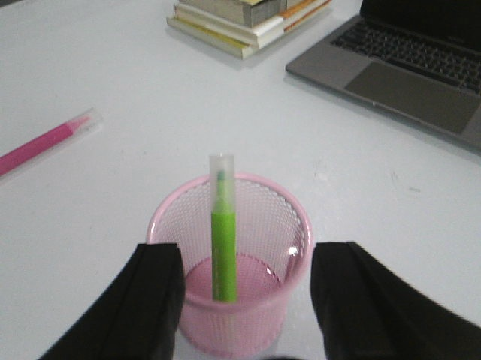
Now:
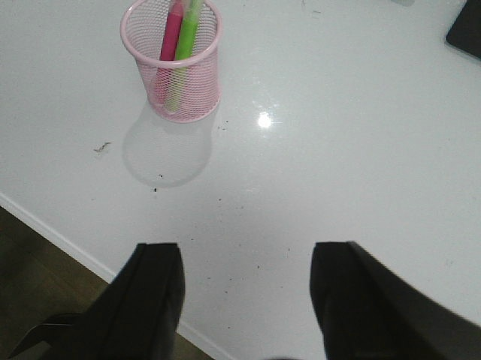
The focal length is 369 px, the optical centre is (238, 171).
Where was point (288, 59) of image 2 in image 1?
[387, 258]
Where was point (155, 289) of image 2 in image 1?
on the gripper
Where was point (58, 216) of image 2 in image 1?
out of view
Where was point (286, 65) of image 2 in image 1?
hidden
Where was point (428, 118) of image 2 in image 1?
out of view
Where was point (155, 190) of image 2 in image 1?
out of view
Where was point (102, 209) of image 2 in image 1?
out of view
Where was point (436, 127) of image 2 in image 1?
out of view
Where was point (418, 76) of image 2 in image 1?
out of view
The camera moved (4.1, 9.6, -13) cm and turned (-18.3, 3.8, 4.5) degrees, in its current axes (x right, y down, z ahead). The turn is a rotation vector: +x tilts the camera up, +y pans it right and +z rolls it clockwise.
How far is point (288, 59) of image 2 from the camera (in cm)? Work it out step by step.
Match in image 1: (387, 258)
Lens distortion: small
Without the rotation = (387, 258) rotated by (18.3, -3.8, -4.5) degrees = (358, 127)
Parallax in x = 358 - 288 = 70 px
Pixels from centre = 358 - 238 = 120 px
Depth = (focal length * move right - pixels from centre * move ahead) / parallax = (369 * 4.1 - 120 * (-13)) / 70 = (1512.9 - (-1560)) / 70 = 3072.9 / 70 = 43.9 cm
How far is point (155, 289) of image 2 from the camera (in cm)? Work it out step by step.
Match in image 1: it moves with the camera, so can't triangulate
Estimated depth ~ 9.0 cm
